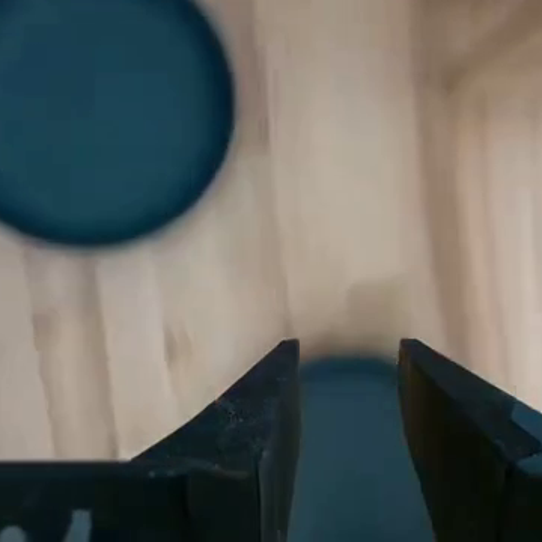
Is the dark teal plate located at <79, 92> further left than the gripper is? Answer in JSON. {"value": true}
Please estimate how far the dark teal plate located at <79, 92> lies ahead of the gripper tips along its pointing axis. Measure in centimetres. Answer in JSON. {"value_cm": 26.0}
